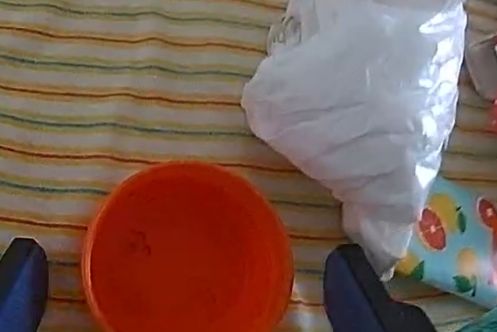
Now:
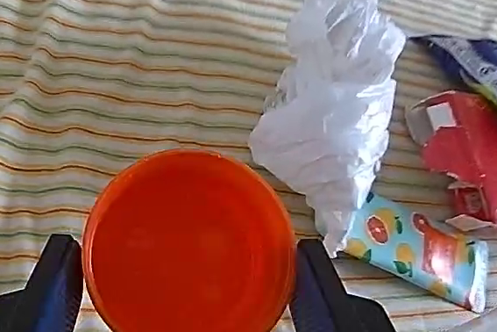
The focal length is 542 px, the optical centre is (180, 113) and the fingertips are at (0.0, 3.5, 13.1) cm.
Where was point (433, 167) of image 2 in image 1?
out of view
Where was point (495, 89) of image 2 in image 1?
out of view
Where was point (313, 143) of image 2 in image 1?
[350, 109]
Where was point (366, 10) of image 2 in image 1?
out of view
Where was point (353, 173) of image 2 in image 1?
[414, 160]
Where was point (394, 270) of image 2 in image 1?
[452, 288]
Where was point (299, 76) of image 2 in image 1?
out of view
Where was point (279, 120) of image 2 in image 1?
[293, 68]
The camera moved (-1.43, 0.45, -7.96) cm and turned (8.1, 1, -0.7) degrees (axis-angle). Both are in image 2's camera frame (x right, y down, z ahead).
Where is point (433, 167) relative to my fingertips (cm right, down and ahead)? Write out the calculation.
In image 1: out of view, so can't triangulate
Depth by eye ≈ 23.1 cm
Right of the camera ≈ 11.7 cm
Down from the camera ≈ 2.5 cm
Offset = (right, down, depth) - fingertips = (11.7, 2.5, 23.1) - (0.0, 3.5, 13.1) = (11.7, -1.0, 10.0) cm
If I closed now, would that point be between the fingertips? no
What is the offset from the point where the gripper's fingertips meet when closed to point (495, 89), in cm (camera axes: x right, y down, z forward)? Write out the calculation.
In image 1: out of view, so can't triangulate
Depth by eye ≈ 25.4 cm
Right of the camera ≈ 16.8 cm
Down from the camera ≈ -1.3 cm
Offset = (right, down, depth) - fingertips = (16.8, -1.3, 25.4) - (0.0, 3.5, 13.1) = (16.8, -4.8, 12.3) cm
If I closed now, would that point be between the fingertips? no
